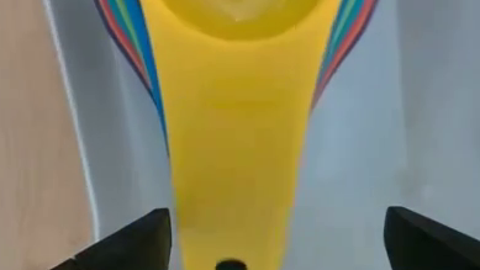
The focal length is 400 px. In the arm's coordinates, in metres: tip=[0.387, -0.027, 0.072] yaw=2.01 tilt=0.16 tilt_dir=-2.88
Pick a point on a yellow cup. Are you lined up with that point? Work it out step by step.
Yellow cup: at (235, 78)
Going straight down, the gripper lands at: (275, 219)
Error right in the picture ≈ -0.011 m
Error up in the picture ≈ 0.040 m
Picture right, in the arm's axes = (cos(yaw), sin(yaw)) = (cos(2.01), sin(2.01)) = (-0.425, 0.905)
Picture up, in the arm's axes = (-sin(yaw), cos(yaw)) = (-0.905, -0.425)
Move = error right × picture right + error up × picture up = -0.011 × (-0.425, 0.905) + 0.040 × (-0.905, -0.425) = (-0.032, -0.027) m
Target = tip + move = (0.387, -0.027) + (-0.032, -0.027) = (0.355, -0.054) m
Length of the move = √((-0.032)² + (-0.027)²) = 0.042 m
Lined up (within 0.02 m)? 0.042 ≥ 0.02, so no
